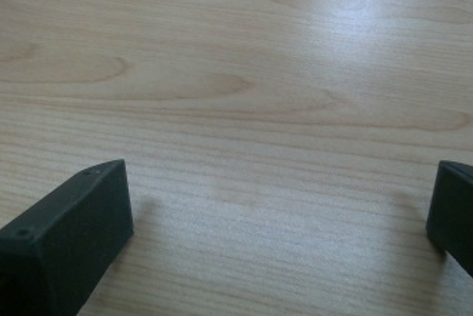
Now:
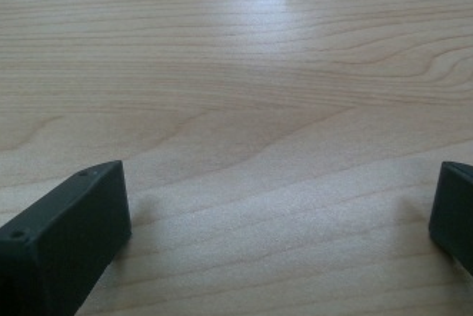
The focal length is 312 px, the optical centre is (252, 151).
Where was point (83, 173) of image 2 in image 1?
on the gripper
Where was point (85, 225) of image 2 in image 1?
on the gripper
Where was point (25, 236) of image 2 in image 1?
on the gripper
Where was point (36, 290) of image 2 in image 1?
on the gripper
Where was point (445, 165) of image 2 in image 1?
on the gripper
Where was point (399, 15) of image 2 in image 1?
out of view
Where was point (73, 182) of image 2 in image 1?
on the gripper
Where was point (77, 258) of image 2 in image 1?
on the gripper
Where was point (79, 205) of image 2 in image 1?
on the gripper
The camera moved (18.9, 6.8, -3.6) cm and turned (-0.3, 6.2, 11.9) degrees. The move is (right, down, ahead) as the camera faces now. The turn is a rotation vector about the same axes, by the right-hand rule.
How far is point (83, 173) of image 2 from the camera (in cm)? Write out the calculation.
Match in image 1: it moves with the camera, so can't triangulate
Depth by eye: about 7.5 cm
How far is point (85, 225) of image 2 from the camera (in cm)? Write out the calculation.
Match in image 1: it moves with the camera, so can't triangulate
Depth by eye: about 6.6 cm
